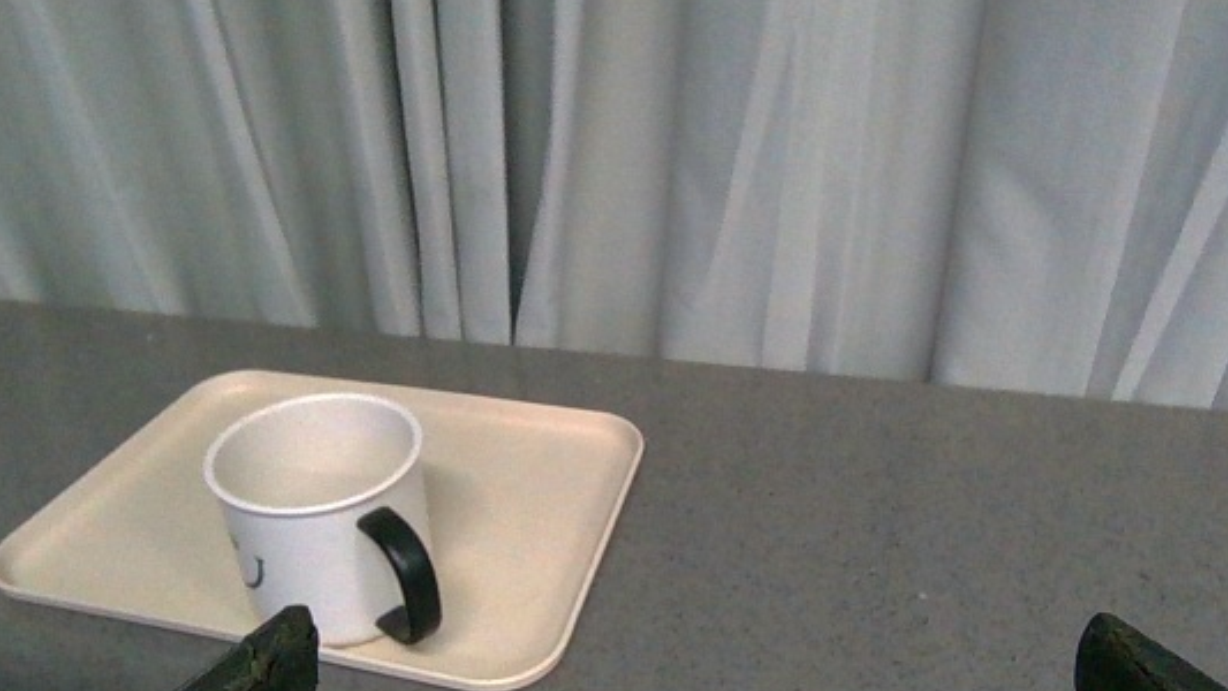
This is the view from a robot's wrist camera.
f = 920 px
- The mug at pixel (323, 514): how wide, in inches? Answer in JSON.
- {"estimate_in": 3.3}
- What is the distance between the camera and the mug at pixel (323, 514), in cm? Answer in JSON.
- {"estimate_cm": 38.1}
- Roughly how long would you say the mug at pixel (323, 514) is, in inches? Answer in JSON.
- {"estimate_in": 4.8}
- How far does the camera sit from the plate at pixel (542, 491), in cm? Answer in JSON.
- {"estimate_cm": 53.3}
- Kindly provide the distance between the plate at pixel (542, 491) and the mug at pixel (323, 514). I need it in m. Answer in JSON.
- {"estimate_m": 0.170}
